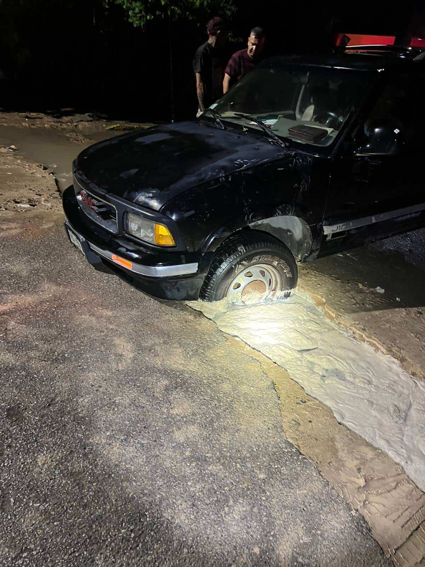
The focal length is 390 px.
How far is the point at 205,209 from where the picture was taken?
2498 millimetres

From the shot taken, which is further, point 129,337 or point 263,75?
point 263,75

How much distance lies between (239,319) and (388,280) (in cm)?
169

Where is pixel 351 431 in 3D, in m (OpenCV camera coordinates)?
(0.83, 0.88, 2.33)

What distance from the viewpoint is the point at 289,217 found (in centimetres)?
305

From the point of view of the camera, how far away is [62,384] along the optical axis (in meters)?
2.47

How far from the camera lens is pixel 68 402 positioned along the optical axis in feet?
7.75

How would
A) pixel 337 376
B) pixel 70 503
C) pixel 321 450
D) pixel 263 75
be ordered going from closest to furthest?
pixel 70 503
pixel 321 450
pixel 337 376
pixel 263 75

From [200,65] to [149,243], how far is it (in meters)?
4.35

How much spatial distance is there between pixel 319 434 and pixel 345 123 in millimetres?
2259

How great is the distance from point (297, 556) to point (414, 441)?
3.37 feet

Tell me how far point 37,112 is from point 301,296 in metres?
9.00

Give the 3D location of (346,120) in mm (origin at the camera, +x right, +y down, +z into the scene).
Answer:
(1028, -1253, 2998)

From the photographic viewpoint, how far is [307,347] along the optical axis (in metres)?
2.90

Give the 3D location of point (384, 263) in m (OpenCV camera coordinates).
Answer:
(1.82, -0.22, 4.12)

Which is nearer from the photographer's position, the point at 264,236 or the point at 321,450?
the point at 321,450

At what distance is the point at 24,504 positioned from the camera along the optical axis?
185 centimetres

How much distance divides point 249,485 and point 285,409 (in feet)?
1.87

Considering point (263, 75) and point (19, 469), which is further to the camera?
point (263, 75)

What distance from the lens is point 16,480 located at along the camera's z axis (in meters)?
1.95

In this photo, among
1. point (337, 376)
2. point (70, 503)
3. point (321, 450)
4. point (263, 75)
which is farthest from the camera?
point (263, 75)

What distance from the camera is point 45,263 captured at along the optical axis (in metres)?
3.74

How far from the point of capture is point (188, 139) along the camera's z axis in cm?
318
